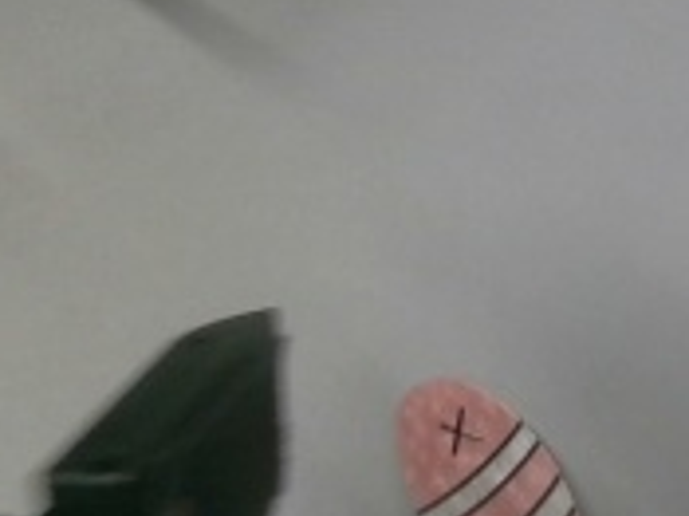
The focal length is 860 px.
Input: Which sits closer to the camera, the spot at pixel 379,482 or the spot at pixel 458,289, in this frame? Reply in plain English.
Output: Pretty sure it's the spot at pixel 379,482.
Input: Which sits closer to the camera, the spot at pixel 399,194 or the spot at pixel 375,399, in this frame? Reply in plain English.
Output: Pretty sure it's the spot at pixel 375,399.
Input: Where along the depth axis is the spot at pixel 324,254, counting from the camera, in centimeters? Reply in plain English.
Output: I'd estimate 18.1cm.
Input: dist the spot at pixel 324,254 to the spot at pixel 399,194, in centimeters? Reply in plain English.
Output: Straight line: 2.1cm.
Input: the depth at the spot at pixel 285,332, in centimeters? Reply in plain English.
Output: 17.0cm from the camera.
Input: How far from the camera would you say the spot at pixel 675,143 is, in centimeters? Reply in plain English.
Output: That's 17.9cm.
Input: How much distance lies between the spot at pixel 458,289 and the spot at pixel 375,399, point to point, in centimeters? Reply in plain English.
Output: roughly 2.8cm
